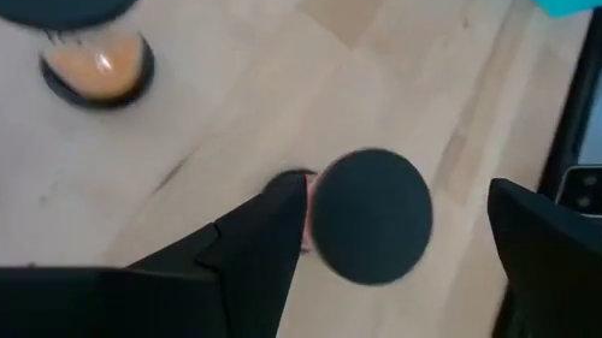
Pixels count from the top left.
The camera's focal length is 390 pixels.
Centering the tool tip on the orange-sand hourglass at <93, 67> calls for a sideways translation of 5 in left.
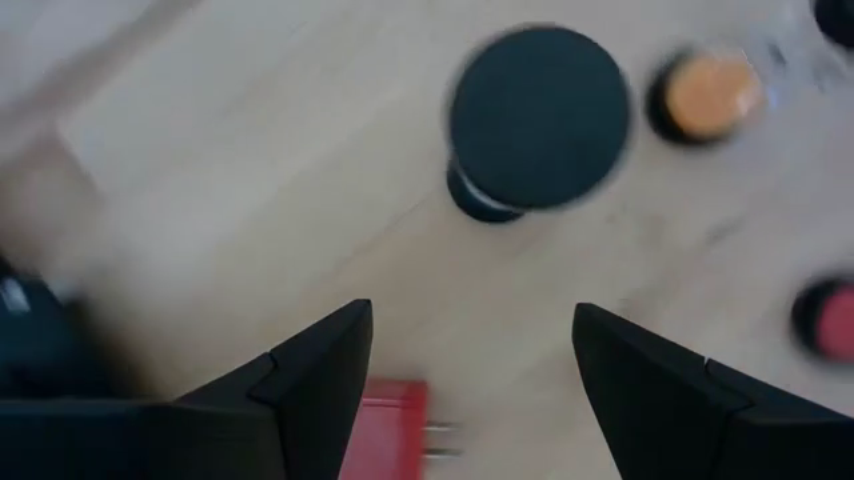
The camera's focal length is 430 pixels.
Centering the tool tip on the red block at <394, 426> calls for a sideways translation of 1 in left.
